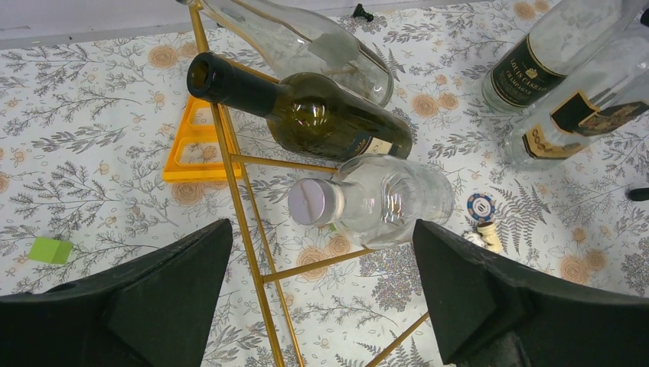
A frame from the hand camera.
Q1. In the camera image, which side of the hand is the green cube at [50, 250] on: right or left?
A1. Left

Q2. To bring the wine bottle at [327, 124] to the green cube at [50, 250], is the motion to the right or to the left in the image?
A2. Left

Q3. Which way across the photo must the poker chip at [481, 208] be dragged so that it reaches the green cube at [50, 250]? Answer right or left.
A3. Left

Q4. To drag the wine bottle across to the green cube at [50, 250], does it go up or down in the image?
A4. Down

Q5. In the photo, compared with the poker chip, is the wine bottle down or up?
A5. Up

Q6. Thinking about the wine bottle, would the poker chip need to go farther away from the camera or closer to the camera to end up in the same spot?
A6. Closer

